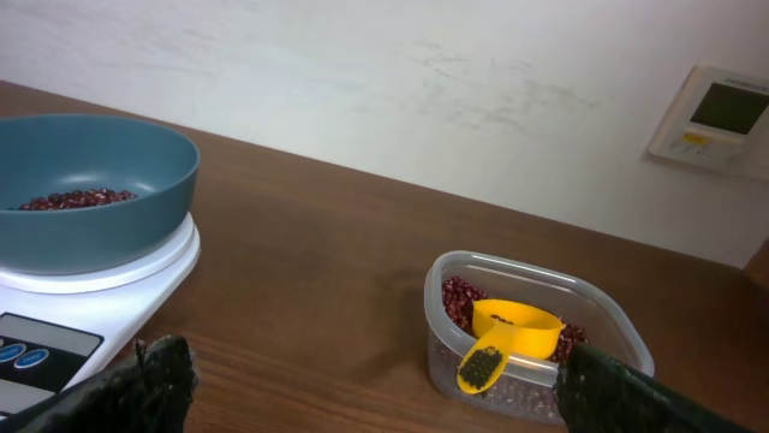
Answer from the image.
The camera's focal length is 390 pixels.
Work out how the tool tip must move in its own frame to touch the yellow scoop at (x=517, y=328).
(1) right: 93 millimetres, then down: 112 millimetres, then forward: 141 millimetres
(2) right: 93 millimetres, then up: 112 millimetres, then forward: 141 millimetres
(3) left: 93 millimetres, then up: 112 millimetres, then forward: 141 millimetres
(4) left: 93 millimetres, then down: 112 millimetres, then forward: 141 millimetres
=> 1
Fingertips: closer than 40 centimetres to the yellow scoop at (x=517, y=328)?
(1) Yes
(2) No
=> 1
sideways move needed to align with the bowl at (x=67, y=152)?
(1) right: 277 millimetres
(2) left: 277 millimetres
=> 2
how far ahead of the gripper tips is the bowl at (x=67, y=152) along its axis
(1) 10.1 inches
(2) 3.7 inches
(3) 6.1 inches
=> 1
